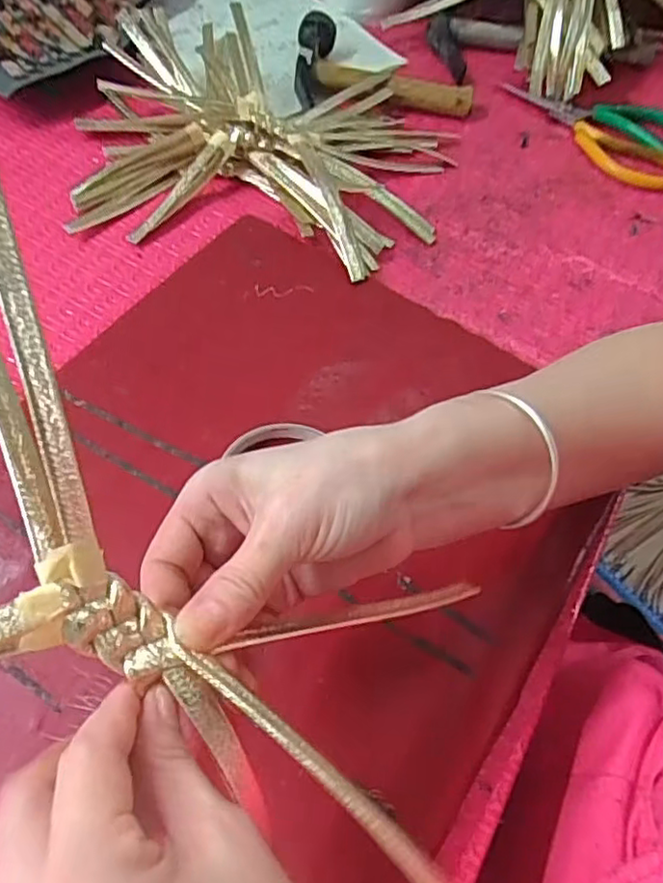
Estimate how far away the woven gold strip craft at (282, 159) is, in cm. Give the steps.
Edges: (98, 83), (446, 142)
True span ≈ 26.7 cm
Span in pixels = √((446 - 98)² + (142 - 83)²) = 353 px
Focal length ≈ 640 px
Depth = focal length × true span / span in pixels = 640 × 26.7 / 353 = 48.4 cm
